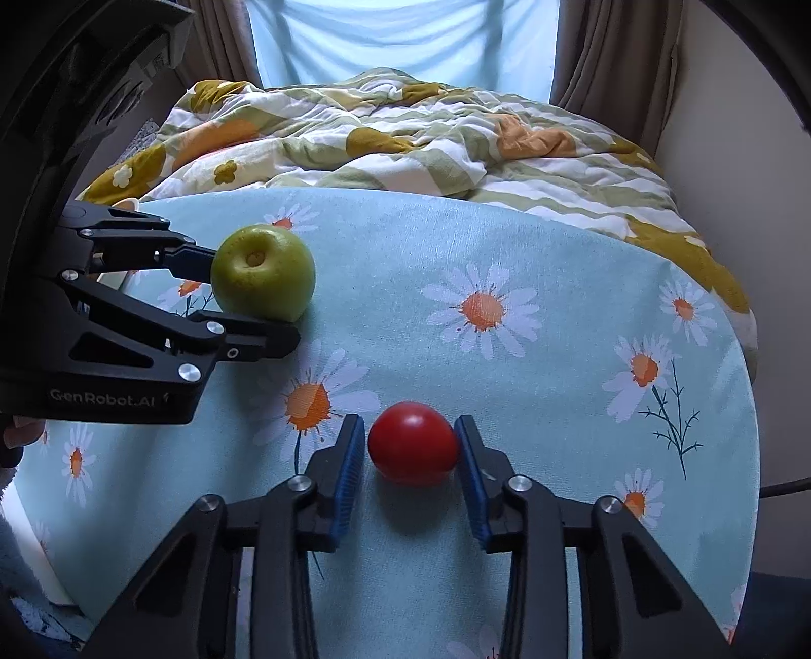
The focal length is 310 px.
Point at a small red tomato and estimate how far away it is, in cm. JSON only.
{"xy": [412, 444], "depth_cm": 10.3}
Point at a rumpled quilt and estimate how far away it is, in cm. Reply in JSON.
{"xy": [406, 131], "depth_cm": 61.9}
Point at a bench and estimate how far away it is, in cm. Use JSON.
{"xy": [507, 394], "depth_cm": 13.5}
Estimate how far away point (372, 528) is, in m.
0.110
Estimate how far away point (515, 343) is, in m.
0.146
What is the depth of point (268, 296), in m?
0.121
